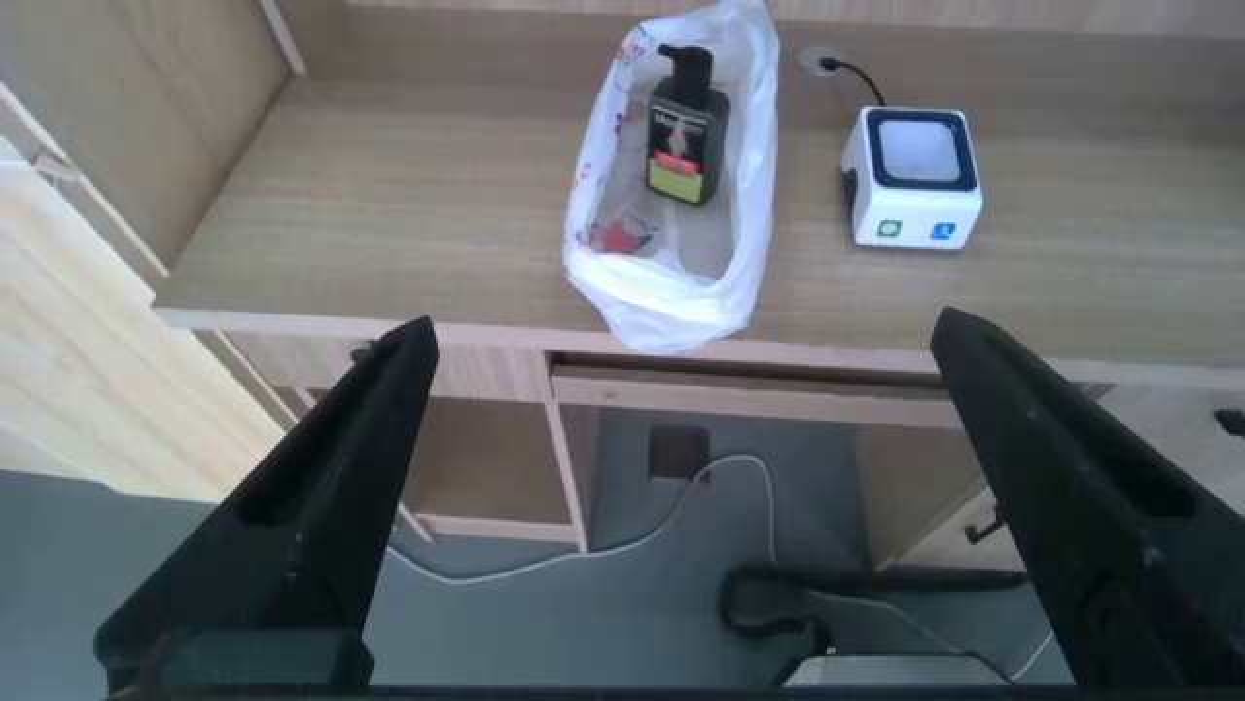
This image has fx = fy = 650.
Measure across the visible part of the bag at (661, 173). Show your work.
True span ≈ 15.0 cm
Edges: (576, 168), (772, 181)
Span in the image = √((772 − 576)² + (181 − 168)²) = 196 px
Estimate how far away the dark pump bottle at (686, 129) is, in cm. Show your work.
True span ≈ 12.8 cm
Edges: (680, 198), (695, 47)
Span in the image = √((695 − 680)² + (198 − 47)²) = 152 px
Distance = focal length × true span ÷ span in the image = 650 × 12.8 ÷ 152 = 54.7 cm
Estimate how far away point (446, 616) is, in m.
1.070
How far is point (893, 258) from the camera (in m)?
0.558
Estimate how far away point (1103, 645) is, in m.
0.083
